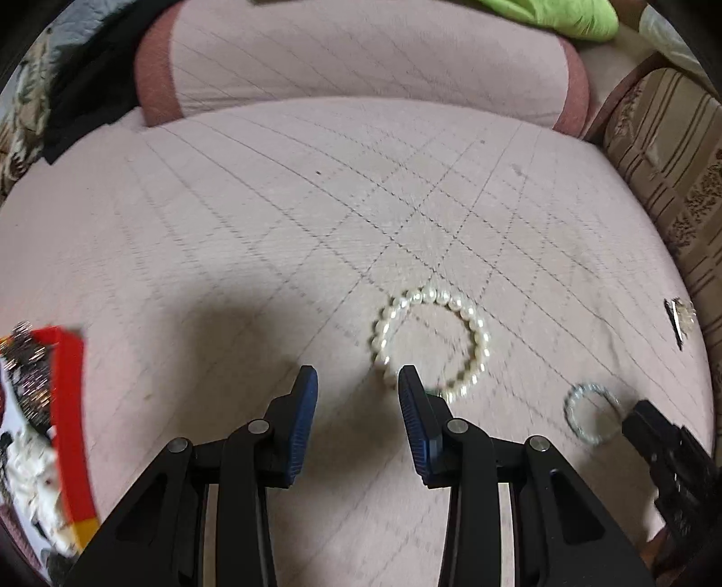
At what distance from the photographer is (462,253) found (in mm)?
179

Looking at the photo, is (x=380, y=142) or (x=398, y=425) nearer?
(x=398, y=425)

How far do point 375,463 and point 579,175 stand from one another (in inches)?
16.05

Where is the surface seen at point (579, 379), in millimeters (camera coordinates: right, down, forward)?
(154, 54, 143)

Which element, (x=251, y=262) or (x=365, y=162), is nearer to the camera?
(x=251, y=262)

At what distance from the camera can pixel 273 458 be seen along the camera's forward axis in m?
0.07

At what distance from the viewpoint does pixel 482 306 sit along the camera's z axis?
16.3 cm

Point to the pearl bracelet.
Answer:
(429, 346)

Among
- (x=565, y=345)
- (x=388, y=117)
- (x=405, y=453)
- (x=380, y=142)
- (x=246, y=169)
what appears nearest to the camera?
(x=405, y=453)

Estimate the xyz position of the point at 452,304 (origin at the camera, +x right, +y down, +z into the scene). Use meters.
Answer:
(0.056, 0.001, 0.161)

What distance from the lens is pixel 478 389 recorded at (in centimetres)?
14.1

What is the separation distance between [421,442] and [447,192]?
19.1cm

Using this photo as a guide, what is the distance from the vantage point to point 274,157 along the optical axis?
0.691 ft

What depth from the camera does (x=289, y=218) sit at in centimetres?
18.0

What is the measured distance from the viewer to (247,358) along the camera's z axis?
0.456 ft

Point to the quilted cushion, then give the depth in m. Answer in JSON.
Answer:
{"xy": [271, 216], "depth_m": 0.180}

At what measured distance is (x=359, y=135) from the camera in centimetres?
23.3

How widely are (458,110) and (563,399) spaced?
1.186 ft
